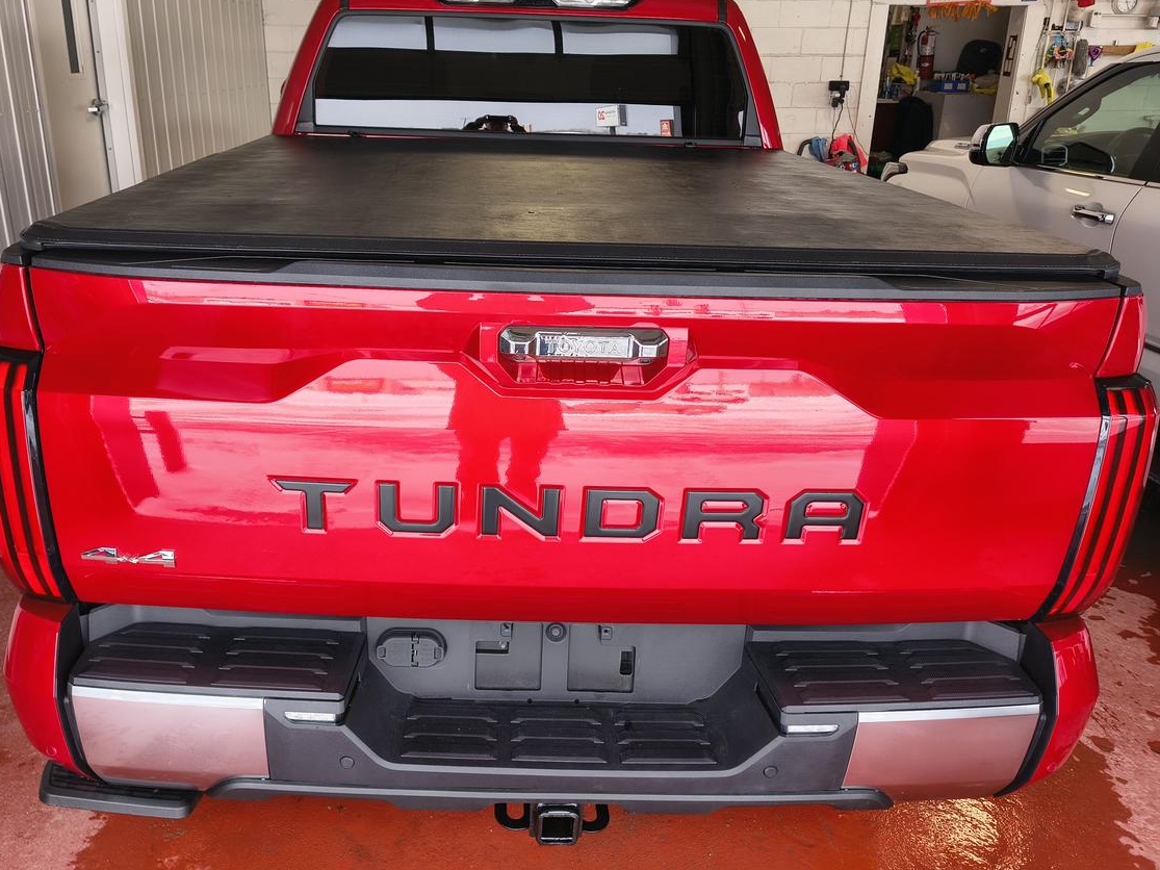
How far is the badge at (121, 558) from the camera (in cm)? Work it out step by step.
Edges: (81, 555), (175, 558)
Physical size ≈ 16.2 cm
Apparent size = sqrt((175 - 81)^2 + (558 - 555)^2) = 94 px
Focal length ≈ 920 px
Depth = focal length * physical size / apparent size = 920 * 16.2 / 94 = 158.6 cm
